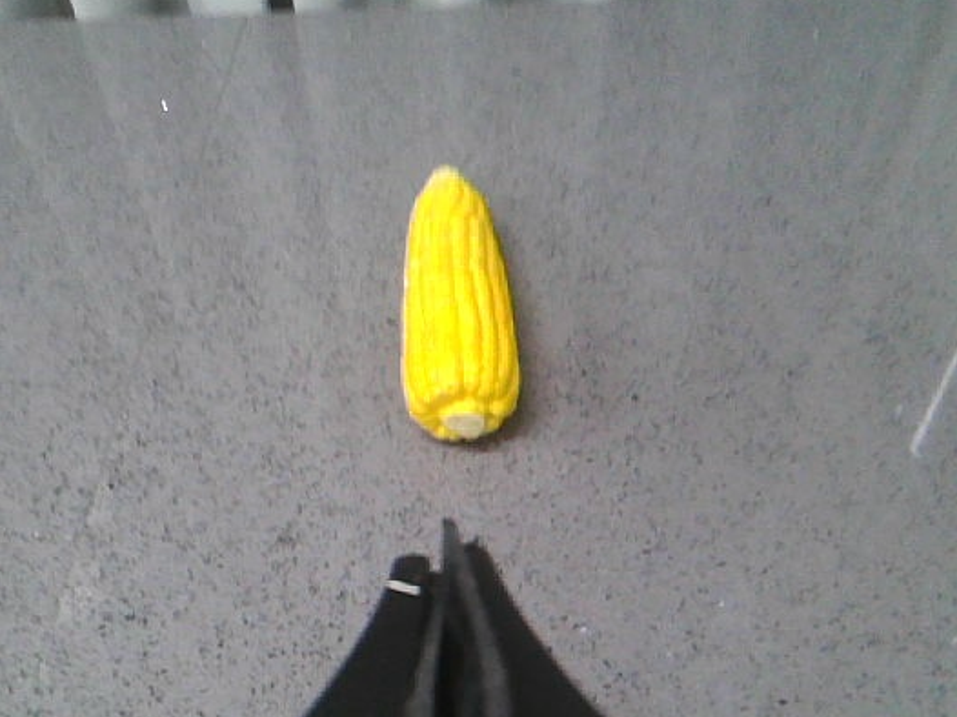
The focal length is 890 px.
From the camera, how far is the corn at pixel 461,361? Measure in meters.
0.37

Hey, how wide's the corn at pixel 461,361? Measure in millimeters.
49

